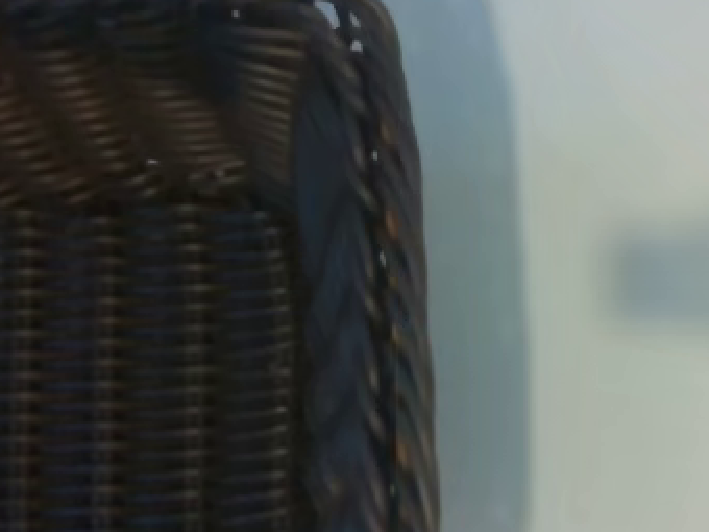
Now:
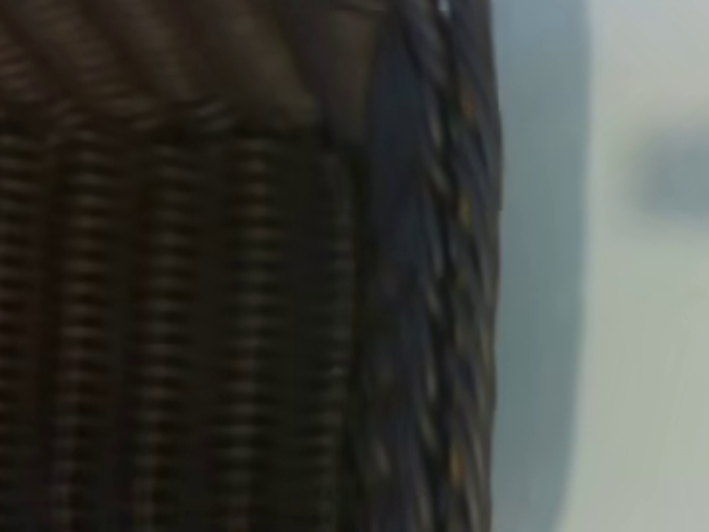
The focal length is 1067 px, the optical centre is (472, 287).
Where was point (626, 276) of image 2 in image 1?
[572, 390]
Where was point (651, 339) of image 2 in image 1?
[595, 451]
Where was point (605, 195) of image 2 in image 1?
[554, 312]
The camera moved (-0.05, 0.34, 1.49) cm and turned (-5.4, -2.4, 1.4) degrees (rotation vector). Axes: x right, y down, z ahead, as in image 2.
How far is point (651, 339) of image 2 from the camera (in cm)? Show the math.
Same point in image 1: (595, 451)
Lens distortion: small
Corrected for the turn = (595, 451) rotated by (5.4, 2.4, -1.4) degrees = (642, 346)
Shift in x = 642 - 651 = -9 px, too small to triangulate
Depth by eye: about 32.8 cm
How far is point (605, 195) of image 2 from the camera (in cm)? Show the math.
Same point in image 1: (554, 312)
Lens distortion: small
Corrected for the turn = (554, 312) rotated by (5.4, 2.4, -1.4) degrees = (599, 209)
Shift in y = 209 - 195 = 14 px
Pixels from centre = 209 - 287 = -78 px
Depth = (focal length * move down - pixels from centre * move ahead) / shift = (1067 * 0.34 - (-78) * 1.49) / 14 = (362.78 - (-116.22)) / 14 = 479 / 14 = 34.2 cm
